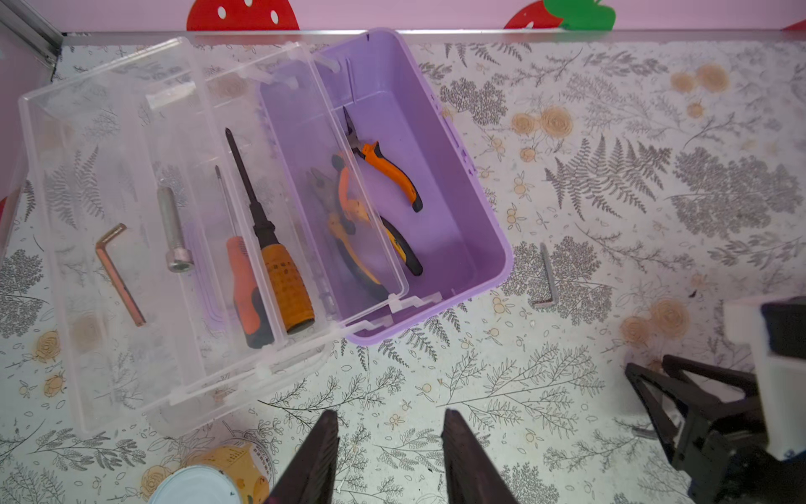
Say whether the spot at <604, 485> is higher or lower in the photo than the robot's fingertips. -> The spot at <604, 485> is lower in the photo.
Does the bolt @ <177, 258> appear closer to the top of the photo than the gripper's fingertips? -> Yes.
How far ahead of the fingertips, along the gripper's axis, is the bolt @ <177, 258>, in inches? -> Moving straight along its axis, the tool tip reaches the level of the bolt @ <177, 258> after 4.4 inches.
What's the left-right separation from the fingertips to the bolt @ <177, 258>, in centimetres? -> I need to move sideways to line up with the bolt @ <177, 258>, and the move is 14.2 centimetres left.
